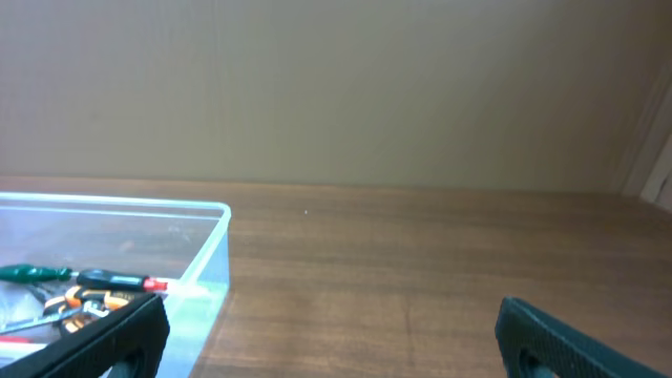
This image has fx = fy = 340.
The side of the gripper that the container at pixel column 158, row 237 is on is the left.
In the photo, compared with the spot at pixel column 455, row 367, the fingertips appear higher.
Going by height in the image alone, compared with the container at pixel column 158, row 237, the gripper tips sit lower.
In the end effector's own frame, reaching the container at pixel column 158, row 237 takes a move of 187 mm to the left, 127 mm down and 232 mm forward.
